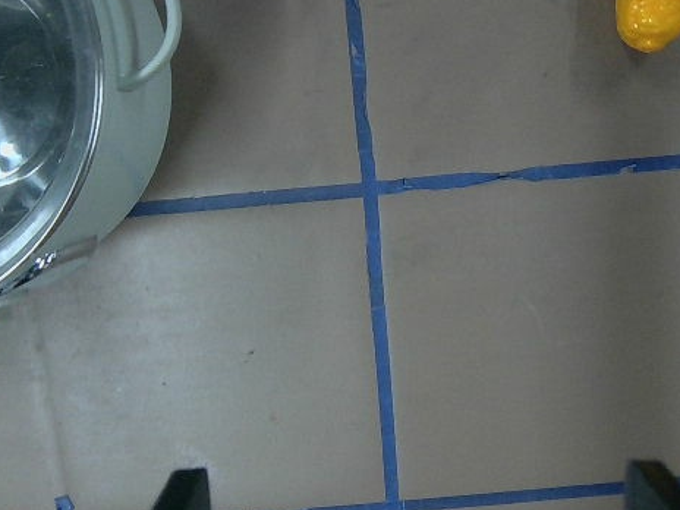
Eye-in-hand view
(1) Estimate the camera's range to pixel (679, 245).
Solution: 0.465 metres
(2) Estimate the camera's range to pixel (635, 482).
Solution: 0.139 metres
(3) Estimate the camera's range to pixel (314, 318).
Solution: 0.484 metres
